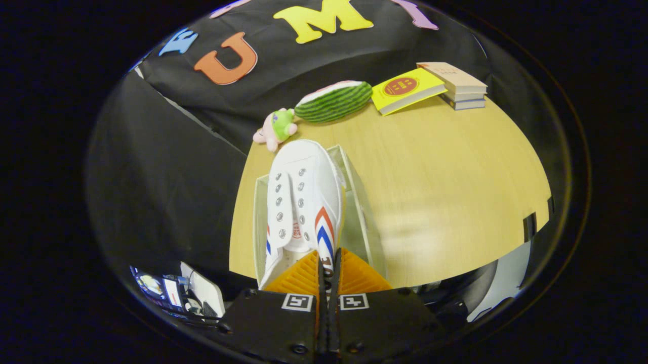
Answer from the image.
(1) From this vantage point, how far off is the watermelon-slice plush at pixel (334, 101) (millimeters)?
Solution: 466
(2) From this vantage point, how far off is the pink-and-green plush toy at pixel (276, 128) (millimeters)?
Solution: 538
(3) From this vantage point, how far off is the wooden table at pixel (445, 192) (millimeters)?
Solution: 308
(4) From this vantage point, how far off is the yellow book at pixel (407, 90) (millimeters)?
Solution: 404
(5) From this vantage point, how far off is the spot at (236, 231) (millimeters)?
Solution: 494
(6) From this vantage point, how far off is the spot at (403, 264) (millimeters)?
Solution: 273
